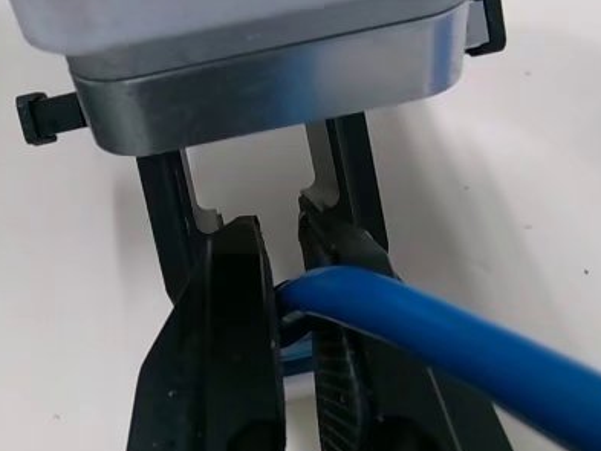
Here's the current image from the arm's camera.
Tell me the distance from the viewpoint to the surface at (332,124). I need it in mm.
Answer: 108mm.
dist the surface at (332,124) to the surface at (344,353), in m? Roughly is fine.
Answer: 0.05m.
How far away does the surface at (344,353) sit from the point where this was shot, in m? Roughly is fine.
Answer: 0.07m.
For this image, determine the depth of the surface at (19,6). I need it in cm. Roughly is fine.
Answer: 6cm.
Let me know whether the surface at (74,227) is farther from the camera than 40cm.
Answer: No.
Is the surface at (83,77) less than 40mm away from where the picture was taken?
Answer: No.
